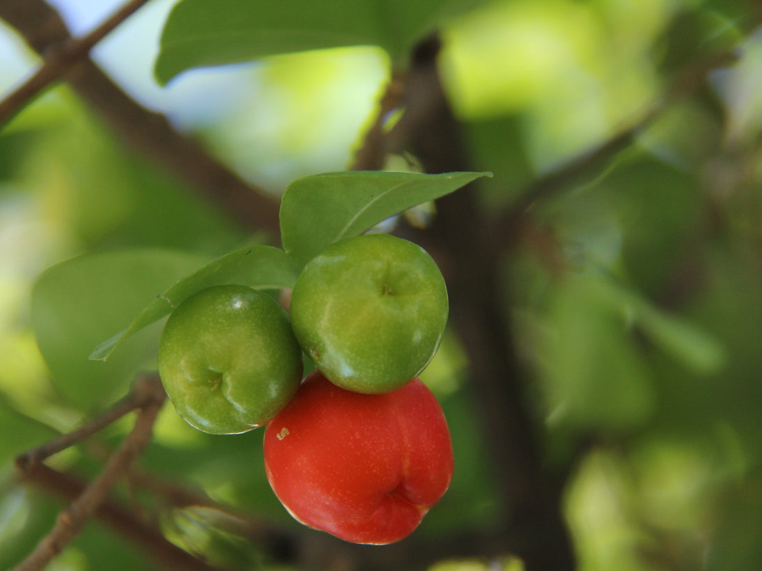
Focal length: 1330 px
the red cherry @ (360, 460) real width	2 centimetres.
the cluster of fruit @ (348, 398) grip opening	3 centimetres.
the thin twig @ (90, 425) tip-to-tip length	2 centimetres.
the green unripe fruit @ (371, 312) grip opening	2 centimetres.
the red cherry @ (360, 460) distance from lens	16 centimetres.
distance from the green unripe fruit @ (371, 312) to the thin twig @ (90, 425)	4 centimetres.
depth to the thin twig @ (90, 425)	15 centimetres.
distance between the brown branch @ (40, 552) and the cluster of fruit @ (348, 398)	4 centimetres.
